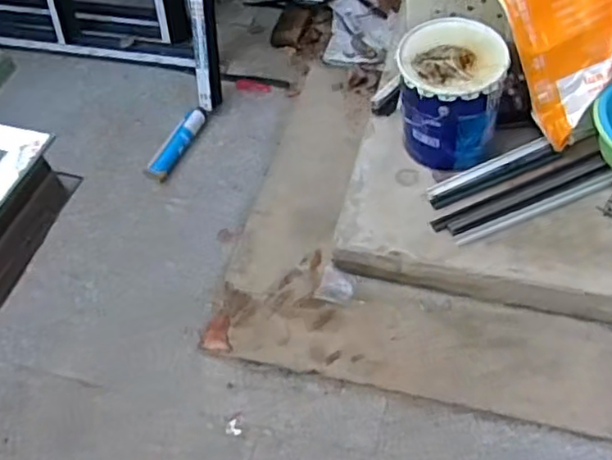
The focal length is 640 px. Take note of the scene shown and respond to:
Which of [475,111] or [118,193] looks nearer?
[475,111]

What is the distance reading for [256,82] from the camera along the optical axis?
2.363 m

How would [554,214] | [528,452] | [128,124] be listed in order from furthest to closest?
[128,124], [554,214], [528,452]

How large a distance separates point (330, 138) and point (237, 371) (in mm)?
833

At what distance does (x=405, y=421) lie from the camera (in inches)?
62.67

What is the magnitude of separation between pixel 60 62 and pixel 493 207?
1701 millimetres

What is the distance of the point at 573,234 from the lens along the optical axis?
1.659 m

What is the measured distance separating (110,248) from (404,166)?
912 millimetres

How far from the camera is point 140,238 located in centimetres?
201.0

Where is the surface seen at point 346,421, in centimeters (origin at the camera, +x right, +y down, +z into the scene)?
(10.4, 47.3, 161.0)

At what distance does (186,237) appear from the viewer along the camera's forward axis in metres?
1.989

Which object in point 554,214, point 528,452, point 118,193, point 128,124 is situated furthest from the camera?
point 128,124

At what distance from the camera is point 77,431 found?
1731mm

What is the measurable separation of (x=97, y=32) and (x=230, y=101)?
2.071 ft

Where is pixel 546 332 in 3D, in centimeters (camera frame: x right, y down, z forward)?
(64.4, 27.5, 167.2)

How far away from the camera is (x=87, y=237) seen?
2.011m

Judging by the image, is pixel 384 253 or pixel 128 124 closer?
pixel 384 253

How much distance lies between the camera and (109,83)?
7.976 feet

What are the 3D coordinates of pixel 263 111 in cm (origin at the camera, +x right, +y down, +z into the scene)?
(-14.8, -42.1, 227.1)

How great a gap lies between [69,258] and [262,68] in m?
0.958

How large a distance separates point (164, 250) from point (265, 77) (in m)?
0.788

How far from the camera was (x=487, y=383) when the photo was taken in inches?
62.91
